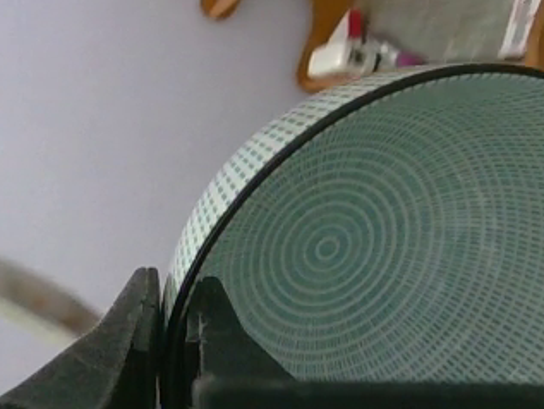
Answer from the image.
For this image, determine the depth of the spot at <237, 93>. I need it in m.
Approximately 0.815 m
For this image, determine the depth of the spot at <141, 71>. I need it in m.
Approximately 0.787 m
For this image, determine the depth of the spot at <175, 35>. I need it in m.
Approximately 0.787 m
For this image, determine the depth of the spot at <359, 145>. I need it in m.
Approximately 0.156 m
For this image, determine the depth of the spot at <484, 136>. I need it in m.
Approximately 0.159 m
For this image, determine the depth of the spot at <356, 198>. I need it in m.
Approximately 0.169 m
